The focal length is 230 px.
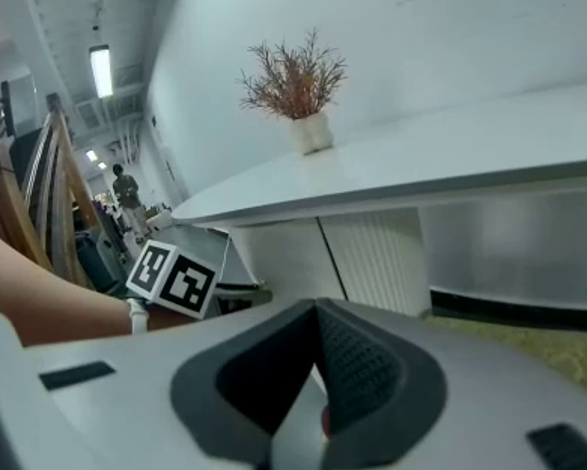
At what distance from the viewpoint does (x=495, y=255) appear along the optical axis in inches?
23.42

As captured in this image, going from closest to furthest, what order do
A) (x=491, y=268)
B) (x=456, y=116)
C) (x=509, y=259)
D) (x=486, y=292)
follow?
(x=456, y=116), (x=509, y=259), (x=491, y=268), (x=486, y=292)

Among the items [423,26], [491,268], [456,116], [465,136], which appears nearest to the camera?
[465,136]

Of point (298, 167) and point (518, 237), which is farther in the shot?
point (518, 237)

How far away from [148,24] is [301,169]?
313.6cm

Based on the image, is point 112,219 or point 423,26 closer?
point 423,26

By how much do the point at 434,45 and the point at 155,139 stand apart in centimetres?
430.5

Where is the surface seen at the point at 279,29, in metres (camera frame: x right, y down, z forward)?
(-0.079, -0.835, 0.694)

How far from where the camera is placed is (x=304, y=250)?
34.9 cm

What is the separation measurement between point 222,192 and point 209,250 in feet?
7.249

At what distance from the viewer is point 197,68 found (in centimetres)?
132.2

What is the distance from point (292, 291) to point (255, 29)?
1.116m

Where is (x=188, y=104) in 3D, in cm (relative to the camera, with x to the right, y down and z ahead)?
(-97.2, -112.2, 172.6)

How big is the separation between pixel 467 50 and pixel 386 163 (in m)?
0.532

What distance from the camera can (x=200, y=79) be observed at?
1356 mm

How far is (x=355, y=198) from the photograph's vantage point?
0.157 meters

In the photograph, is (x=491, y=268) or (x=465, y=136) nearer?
(x=465, y=136)

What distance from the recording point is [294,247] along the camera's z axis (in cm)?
35.1

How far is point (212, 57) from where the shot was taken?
112.8 centimetres

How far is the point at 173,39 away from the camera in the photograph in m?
1.405

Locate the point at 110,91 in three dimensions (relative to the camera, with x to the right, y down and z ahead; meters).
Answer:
(-2.600, -1.812, 2.271)

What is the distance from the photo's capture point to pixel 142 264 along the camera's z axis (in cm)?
26.0
